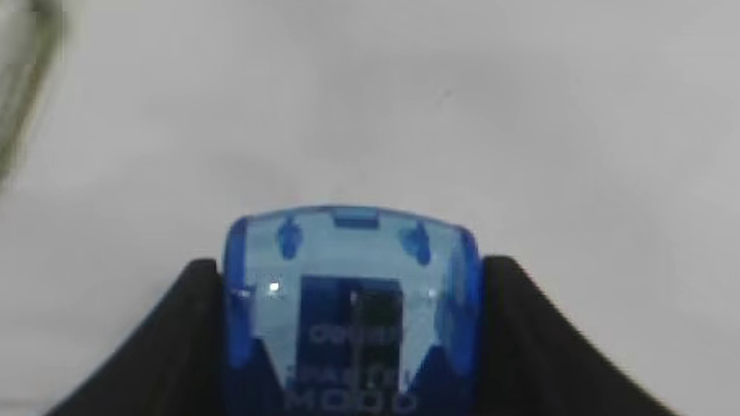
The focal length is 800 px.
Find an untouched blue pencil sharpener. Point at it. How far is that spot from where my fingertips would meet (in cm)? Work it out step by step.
Where the fingertips would meet: pixel (345, 280), depth ≈ 12.1 cm
Untouched blue pencil sharpener: pixel (356, 302), depth ≈ 10.6 cm
Ahead = object depth − fingertip depth = 10.6 − 12.1 = -1.5 cm
Right of the fingertips ≈ 0.2 cm
Down from the fingertips ≈ 0.0 cm
Total distance = √(ahead² + right² + down²) = √((-1.5)² + 0.2² + 0.0²) = 1.5 cm
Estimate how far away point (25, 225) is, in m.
0.172
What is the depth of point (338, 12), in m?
0.168
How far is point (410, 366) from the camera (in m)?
0.107
